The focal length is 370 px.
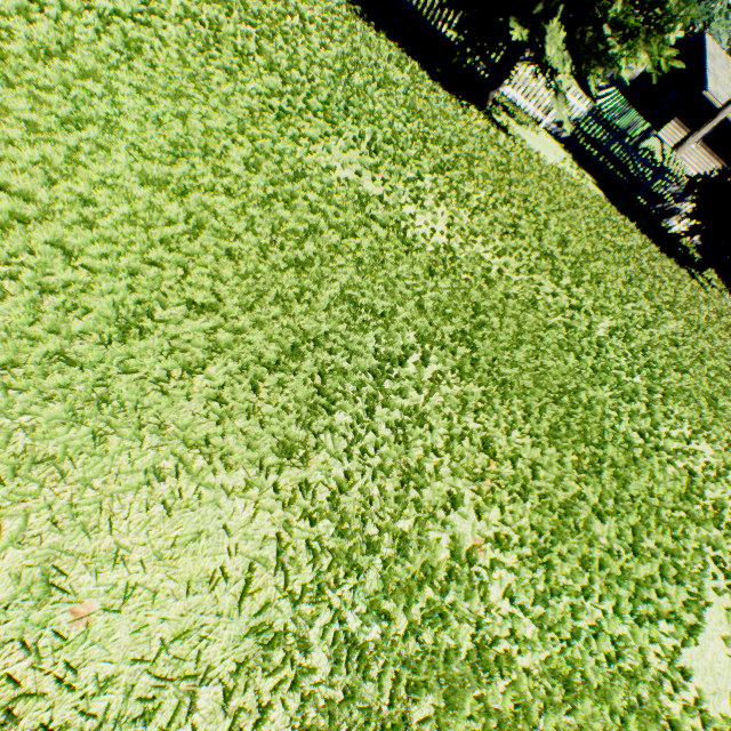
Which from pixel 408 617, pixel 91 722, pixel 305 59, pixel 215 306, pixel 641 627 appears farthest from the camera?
pixel 305 59

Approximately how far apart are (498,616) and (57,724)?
2.38 meters

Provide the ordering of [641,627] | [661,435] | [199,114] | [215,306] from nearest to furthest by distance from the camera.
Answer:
[215,306] → [641,627] → [199,114] → [661,435]

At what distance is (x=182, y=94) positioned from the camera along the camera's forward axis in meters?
3.65

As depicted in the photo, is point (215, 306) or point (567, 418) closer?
point (215, 306)

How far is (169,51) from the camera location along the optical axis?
397 cm

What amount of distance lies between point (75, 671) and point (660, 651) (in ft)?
13.4

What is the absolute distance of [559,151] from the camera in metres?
12.2

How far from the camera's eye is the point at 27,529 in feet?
5.33

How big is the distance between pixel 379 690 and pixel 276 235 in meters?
3.30

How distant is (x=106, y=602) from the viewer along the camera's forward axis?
1625mm

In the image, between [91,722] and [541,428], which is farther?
[541,428]

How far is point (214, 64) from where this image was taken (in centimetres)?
436

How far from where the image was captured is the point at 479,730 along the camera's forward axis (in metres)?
2.07

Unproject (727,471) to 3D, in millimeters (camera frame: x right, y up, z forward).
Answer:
(5239, -1531, 5297)

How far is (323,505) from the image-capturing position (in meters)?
2.27

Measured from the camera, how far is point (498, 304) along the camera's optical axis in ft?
15.1

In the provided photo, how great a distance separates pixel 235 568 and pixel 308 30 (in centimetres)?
831

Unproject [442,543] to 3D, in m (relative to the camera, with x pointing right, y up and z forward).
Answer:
(0.54, -1.25, 2.58)

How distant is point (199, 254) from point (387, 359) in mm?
1725

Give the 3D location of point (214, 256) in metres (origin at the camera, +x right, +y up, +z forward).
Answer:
(-1.20, 0.87, 2.90)

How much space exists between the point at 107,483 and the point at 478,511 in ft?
8.00

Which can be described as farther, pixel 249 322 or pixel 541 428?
pixel 541 428
